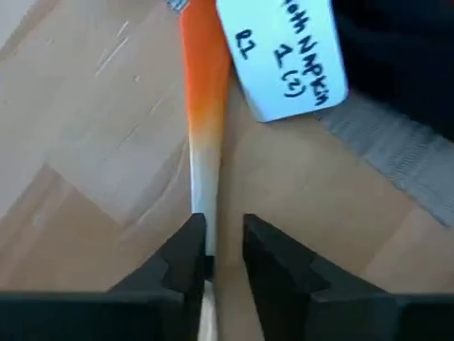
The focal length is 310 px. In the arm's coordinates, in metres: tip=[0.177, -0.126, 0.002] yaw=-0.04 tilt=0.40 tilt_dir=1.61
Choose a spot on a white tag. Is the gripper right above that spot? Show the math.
White tag: pixel (280, 31)
Going straight down, the gripper lands at: (222, 223)
Gap right in the image ≈ 0.018 m
Gap up in the image ≈ 0.067 m
Image right, in the arm's axes = (cos(yaw), sin(yaw)) = (cos(-0.04), sin(-0.04)) = (0.999, -0.040)
Image up, in the arm's axes = (-sin(yaw), cos(yaw)) = (0.040, 0.999)
Move = gap right × image right + gap up × image up = 0.018 × (0.999, -0.040) + 0.067 × (0.040, 0.999) = (0.021, 0.066) m
Target = tip + move = (0.177, -0.126) + (0.021, 0.066) = (0.198, -0.060) m
Length of the move = √(0.021² + 0.066²) = 0.069 m
Lined up (within 0.02 m)? 0.069 ≥ 0.02, so no
